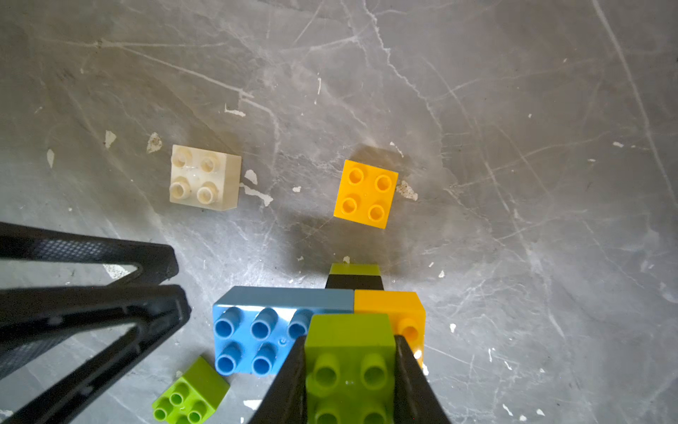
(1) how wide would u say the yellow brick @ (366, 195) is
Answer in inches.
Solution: 1.2 in
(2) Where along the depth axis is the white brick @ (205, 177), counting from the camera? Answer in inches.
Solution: 5.4 in
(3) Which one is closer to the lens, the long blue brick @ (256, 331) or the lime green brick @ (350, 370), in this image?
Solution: the lime green brick
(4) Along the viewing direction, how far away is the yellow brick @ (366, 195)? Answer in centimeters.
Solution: 13.6 cm
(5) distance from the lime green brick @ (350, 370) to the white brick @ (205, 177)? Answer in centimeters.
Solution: 12.3 cm
